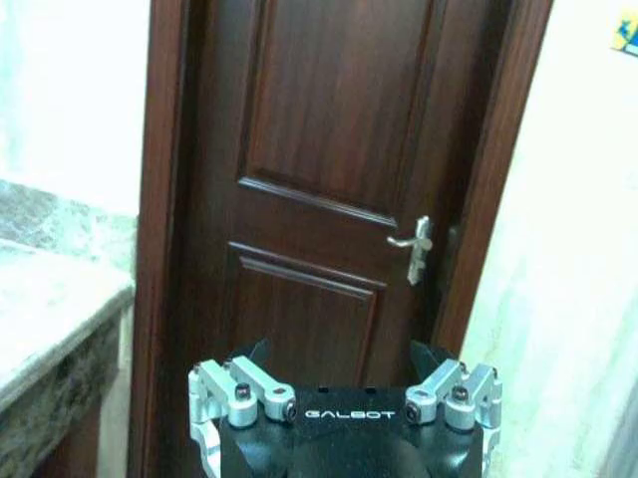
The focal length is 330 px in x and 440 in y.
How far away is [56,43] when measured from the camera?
2.425ft

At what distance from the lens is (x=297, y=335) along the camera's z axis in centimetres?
96.1

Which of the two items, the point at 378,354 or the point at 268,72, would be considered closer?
the point at 268,72

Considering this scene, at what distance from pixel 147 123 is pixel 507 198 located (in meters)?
0.867

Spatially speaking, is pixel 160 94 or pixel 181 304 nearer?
pixel 160 94

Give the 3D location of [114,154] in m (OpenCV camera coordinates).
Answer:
(-0.503, -0.156, 0.783)

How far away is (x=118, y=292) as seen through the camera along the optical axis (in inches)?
30.27

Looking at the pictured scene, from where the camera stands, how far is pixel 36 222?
0.793 metres

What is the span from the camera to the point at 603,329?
83.9 centimetres

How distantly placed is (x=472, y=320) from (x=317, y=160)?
512 millimetres

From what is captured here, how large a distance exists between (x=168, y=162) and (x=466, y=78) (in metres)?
0.750

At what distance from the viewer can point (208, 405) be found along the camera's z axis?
0.512 feet

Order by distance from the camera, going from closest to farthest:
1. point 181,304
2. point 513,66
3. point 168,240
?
point 513,66
point 168,240
point 181,304

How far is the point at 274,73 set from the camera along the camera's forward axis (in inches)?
32.92

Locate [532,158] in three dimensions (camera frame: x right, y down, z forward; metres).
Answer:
(0.498, -0.146, 0.768)

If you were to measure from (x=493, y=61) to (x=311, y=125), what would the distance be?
1.489 ft

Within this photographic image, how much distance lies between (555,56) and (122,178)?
3.398 ft

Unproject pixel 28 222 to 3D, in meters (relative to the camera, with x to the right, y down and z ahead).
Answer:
(-0.718, -0.033, 0.793)

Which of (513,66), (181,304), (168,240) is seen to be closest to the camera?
(513,66)

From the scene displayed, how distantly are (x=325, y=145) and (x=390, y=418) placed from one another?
2.535 ft

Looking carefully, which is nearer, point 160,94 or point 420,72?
point 160,94

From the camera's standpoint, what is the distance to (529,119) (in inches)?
29.69

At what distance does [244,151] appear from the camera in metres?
0.872
